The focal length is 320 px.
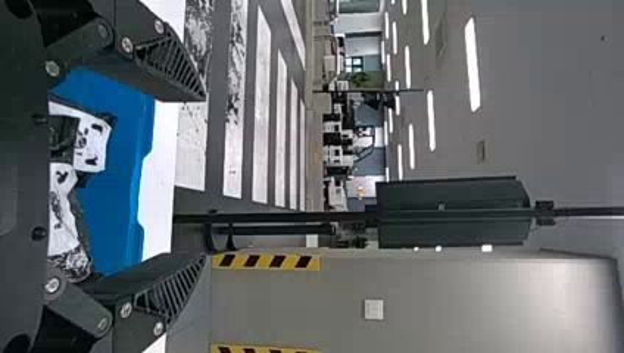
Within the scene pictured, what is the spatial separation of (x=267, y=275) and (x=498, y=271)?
61.24 inches

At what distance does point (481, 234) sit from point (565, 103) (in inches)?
67.87

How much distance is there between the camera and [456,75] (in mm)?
5075

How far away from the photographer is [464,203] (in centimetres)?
152.5

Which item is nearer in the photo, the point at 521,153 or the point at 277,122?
the point at 521,153

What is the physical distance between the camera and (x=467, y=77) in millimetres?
4608

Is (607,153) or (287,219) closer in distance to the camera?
(287,219)

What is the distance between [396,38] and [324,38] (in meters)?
1.66

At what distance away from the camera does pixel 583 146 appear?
2.32 meters

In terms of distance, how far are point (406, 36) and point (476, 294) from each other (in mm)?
6451

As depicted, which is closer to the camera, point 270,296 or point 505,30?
point 270,296

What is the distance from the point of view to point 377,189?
1627 millimetres

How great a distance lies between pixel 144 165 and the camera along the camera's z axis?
1.536 feet

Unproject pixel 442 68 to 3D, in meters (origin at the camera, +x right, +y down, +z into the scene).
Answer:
(2.294, -1.958, 5.833)

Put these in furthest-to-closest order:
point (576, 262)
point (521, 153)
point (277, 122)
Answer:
1. point (277, 122)
2. point (521, 153)
3. point (576, 262)

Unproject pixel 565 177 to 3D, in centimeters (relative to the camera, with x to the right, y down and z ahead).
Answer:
(196.5, 1.7, 250.1)

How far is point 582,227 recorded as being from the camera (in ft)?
7.54

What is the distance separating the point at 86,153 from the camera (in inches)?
12.05

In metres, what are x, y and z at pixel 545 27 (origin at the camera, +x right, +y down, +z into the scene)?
(1.991, -1.292, 2.764)

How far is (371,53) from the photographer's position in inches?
307.62

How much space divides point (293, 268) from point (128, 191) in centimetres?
202.0

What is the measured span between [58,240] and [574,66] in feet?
10.43

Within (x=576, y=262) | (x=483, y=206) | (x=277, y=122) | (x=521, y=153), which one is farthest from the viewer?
(x=277, y=122)
